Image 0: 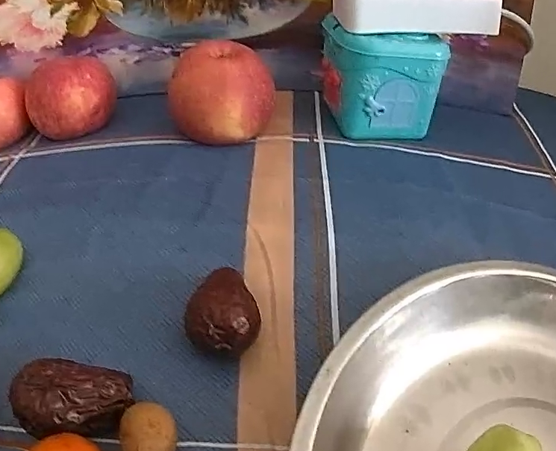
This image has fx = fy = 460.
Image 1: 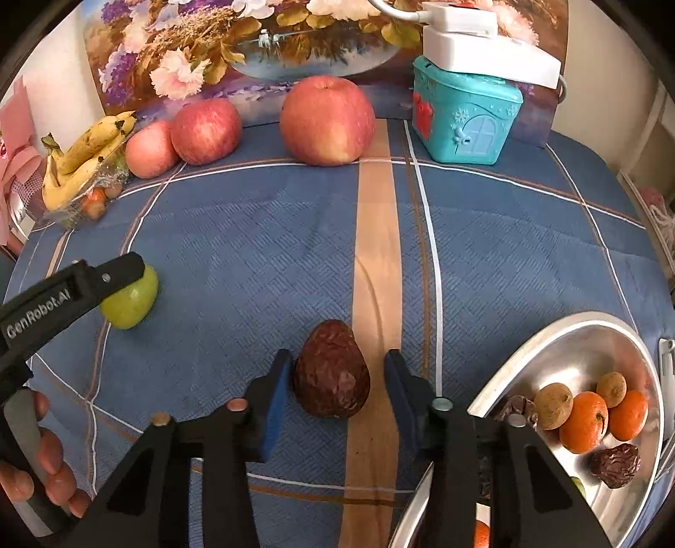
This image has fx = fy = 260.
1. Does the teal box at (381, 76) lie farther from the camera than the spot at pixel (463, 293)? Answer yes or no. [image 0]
Yes.
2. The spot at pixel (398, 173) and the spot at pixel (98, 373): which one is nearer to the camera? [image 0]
The spot at pixel (98, 373).
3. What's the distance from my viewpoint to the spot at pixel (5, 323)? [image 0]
21.7 cm.
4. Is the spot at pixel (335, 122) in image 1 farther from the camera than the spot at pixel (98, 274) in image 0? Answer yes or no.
No.
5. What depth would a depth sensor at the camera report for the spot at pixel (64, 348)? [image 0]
20.6 cm.
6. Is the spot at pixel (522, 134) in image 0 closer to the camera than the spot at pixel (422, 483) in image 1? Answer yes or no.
No.
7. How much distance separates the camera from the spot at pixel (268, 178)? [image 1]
18.7 cm.
